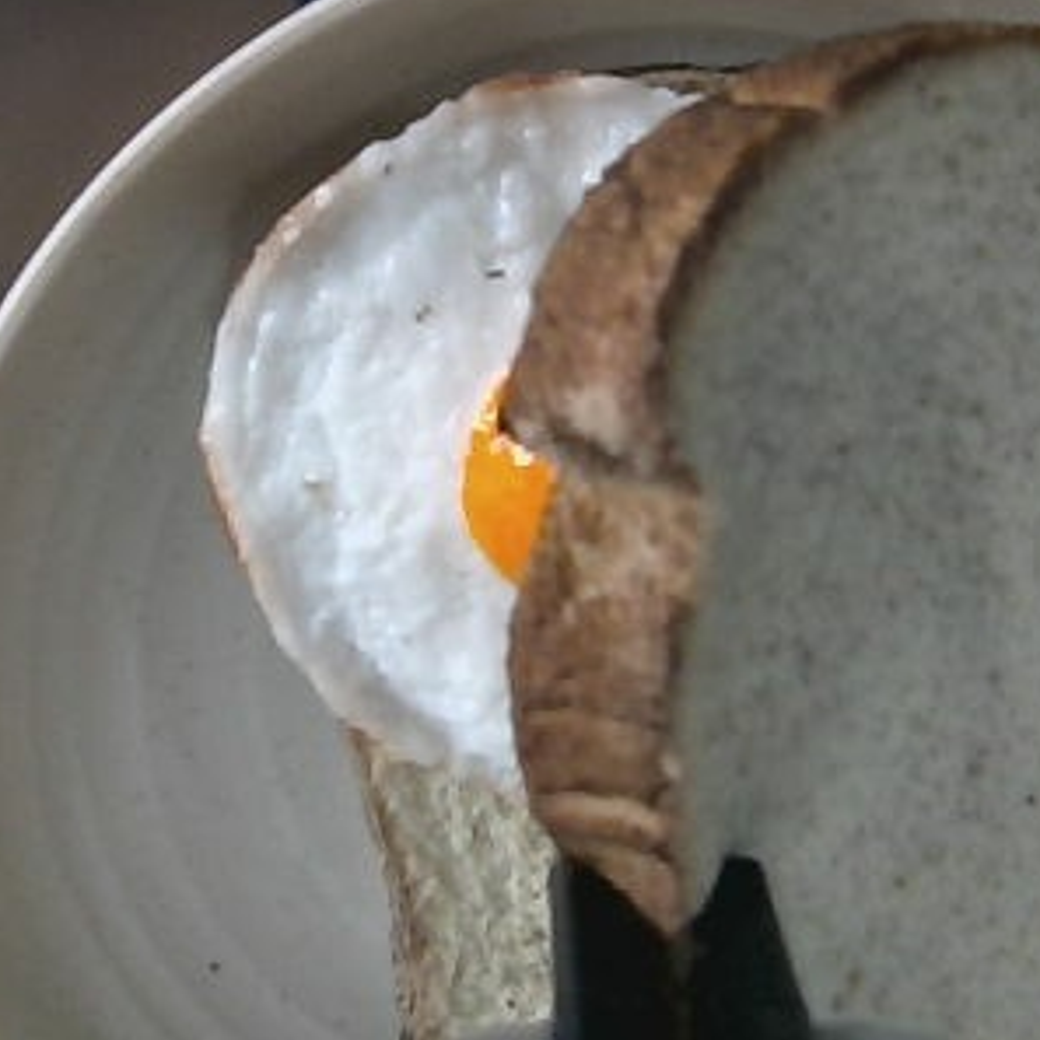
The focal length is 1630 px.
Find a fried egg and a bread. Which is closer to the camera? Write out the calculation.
Fried egg: at (376, 495), depth ≈ 19.1 cm
Bread: at (859, 632), depth ≈ 15.5 cm
Comparison: 15.5 < 19.1
Closer to the camera: bread
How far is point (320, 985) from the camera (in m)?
0.223
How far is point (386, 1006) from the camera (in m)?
0.224
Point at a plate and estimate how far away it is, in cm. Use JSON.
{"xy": [134, 852], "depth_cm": 21.2}
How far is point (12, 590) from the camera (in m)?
0.195
